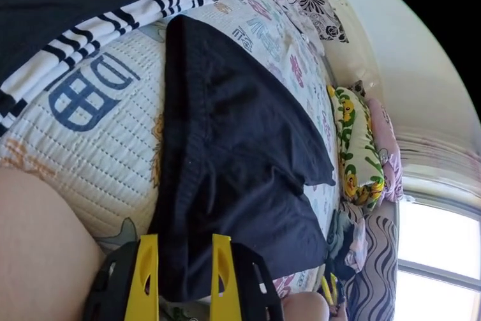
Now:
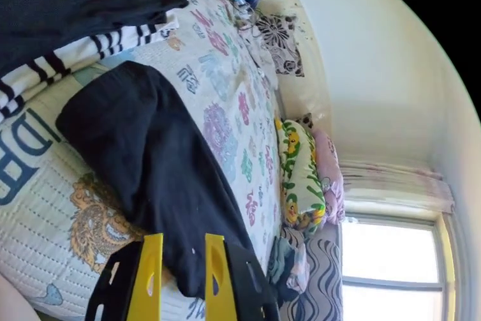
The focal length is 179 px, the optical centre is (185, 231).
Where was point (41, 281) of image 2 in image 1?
[117, 215]
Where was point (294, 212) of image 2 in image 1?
[353, 184]
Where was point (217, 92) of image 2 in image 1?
[270, 53]
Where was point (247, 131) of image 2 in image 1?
[304, 93]
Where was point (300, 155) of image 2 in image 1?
[356, 124]
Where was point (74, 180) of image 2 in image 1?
[155, 115]
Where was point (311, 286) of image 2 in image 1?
[368, 266]
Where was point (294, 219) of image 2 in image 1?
[353, 192]
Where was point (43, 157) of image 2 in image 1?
[125, 91]
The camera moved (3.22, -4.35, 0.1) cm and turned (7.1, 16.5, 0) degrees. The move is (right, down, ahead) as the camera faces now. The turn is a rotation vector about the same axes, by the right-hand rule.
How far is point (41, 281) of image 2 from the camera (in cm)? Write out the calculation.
Match in image 1: (117, 215)
Lens distortion: too large to triangulate
Depth by eye ≈ 13.1 cm
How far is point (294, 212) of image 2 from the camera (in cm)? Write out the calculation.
Match in image 1: (353, 184)
Lens distortion: too large to triangulate
Depth by eye ≈ 117.8 cm
